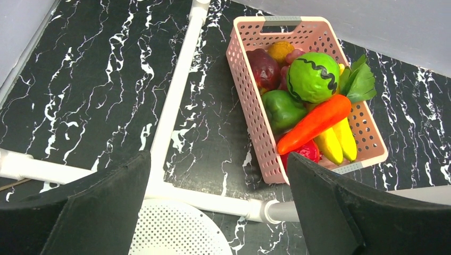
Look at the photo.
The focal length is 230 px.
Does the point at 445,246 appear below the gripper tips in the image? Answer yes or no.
Yes.

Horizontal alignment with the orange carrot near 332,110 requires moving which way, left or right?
right

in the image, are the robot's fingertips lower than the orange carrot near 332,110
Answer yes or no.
Yes.

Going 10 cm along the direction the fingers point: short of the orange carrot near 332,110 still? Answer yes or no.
Yes.

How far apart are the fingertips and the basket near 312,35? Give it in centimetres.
43.5

